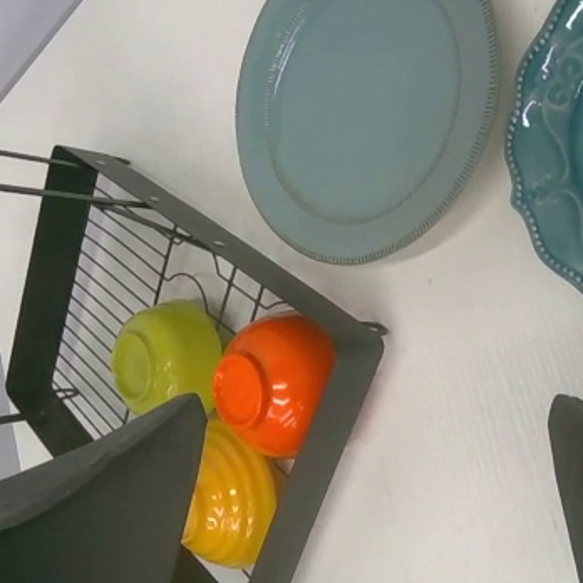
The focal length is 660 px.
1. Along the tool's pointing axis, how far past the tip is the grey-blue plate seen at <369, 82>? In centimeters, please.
32.6 cm.
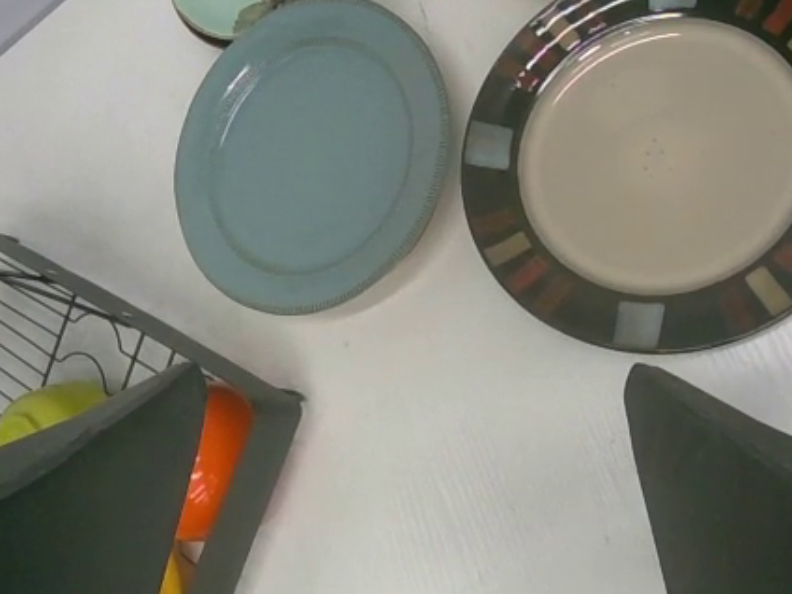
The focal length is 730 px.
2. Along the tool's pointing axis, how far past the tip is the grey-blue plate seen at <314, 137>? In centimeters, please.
32.9 cm.
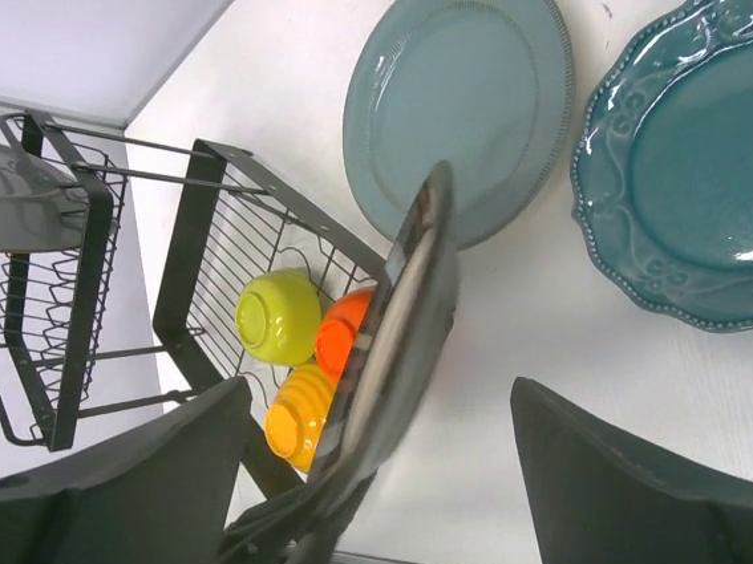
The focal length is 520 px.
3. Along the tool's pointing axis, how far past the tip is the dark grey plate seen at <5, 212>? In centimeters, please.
22.0 cm.
